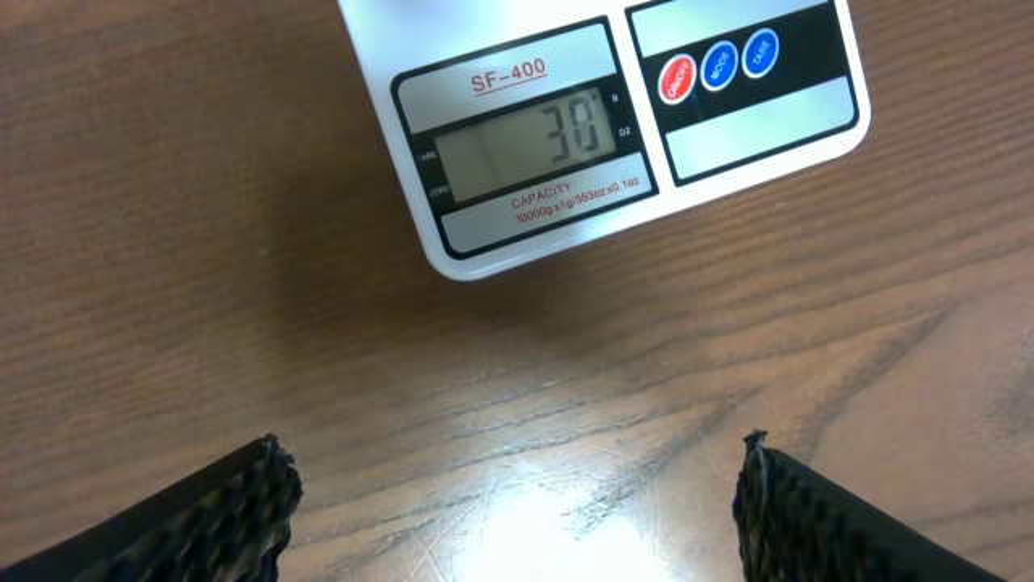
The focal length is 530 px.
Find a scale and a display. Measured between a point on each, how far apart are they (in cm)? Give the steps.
Scale: pixel (579, 115), depth ≈ 15.7 cm
Display: pixel (551, 136), depth ≈ 15.6 cm
Gap in the image plane ≈ 1.1 cm
Depth gap = 15.7 − 15.6 = 0.1 cm
Straight-line distance = √(gap in the image plane² + depth gap²) = √(1.1² + 0.1²) = 1.1 cm
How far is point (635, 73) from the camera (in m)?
0.158
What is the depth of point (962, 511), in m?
0.184
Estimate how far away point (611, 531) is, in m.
0.171
